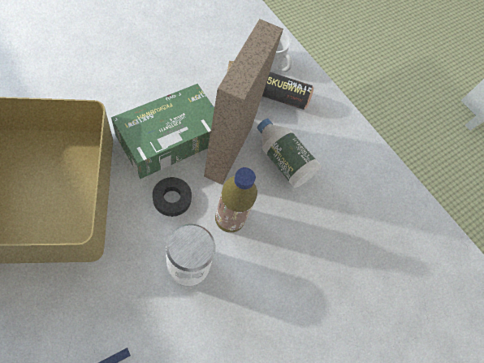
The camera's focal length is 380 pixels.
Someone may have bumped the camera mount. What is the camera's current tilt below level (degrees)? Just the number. 62
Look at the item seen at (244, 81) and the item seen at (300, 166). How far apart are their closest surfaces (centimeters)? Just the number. 1.2
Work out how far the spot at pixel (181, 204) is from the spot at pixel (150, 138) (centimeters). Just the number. 13.1
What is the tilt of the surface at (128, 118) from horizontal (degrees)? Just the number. 0
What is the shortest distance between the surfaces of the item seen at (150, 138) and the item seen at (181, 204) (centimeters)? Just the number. 2.8
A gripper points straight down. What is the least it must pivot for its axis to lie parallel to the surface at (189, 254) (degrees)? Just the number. 90
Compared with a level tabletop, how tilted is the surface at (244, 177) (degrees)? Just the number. 0
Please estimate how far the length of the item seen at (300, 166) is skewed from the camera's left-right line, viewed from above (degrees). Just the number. 53
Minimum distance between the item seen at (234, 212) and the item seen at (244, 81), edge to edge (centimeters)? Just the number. 4.1
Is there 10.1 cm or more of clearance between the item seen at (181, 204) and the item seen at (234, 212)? no
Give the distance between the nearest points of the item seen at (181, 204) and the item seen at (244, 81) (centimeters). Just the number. 4.1
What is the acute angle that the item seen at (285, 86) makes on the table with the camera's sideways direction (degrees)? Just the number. 16
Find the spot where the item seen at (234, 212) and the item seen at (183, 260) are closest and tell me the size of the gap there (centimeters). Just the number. 5.1
